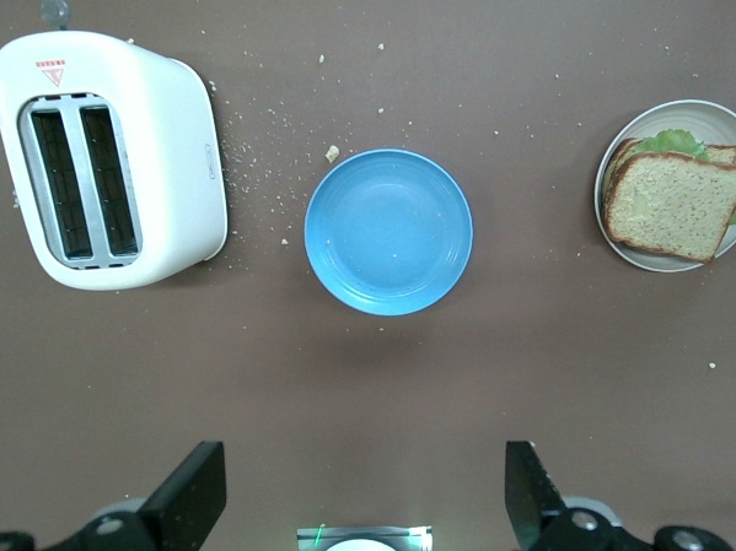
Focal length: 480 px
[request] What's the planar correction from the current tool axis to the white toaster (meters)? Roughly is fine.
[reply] Left: 0.25 meters, up: 0.17 meters.
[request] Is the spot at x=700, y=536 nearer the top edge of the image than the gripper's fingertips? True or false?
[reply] False.
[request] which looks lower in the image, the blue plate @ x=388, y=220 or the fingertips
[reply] The fingertips.
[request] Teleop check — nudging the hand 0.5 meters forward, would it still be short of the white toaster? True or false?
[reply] False.
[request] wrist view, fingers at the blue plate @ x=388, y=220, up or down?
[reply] Up.
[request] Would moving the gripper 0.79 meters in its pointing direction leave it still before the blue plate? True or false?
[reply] False.
